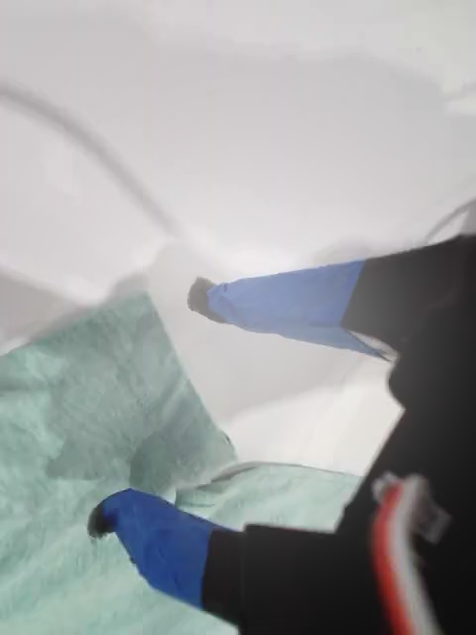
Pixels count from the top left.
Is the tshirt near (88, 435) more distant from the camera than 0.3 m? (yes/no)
no
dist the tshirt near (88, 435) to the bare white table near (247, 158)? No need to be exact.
roughly 0.12 m
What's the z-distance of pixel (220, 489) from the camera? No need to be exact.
roughly 0.22 m
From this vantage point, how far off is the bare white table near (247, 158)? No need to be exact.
roughly 0.19 m
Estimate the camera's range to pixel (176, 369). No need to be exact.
roughly 0.20 m
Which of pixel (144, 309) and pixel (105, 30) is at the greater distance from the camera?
pixel (144, 309)
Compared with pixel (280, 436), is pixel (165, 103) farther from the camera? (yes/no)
no
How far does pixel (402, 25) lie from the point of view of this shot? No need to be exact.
roughly 0.22 m
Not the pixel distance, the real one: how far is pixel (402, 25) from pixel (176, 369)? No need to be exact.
roughly 0.18 m
